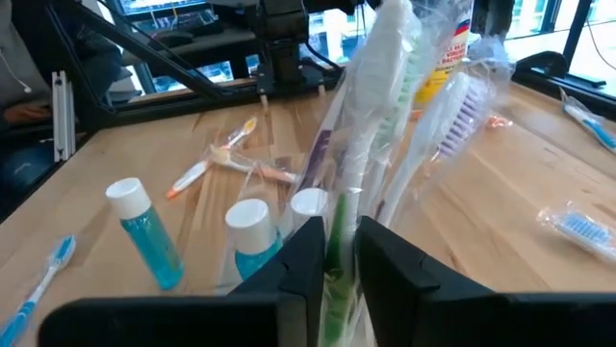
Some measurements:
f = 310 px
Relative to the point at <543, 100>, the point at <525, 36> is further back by 2.786 metres.
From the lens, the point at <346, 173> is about 0.097 metres away.
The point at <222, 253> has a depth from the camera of 0.267 metres.
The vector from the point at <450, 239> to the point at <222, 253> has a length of 0.190 metres.
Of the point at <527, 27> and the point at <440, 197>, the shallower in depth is the point at <440, 197>.
